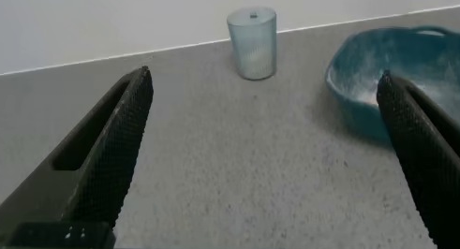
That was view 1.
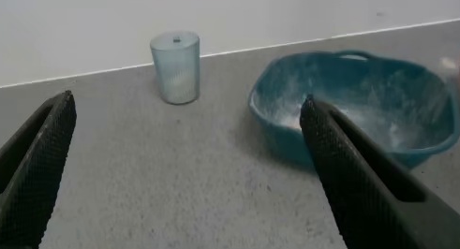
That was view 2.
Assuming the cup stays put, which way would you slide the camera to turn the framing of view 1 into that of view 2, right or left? right
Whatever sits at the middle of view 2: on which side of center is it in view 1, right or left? right
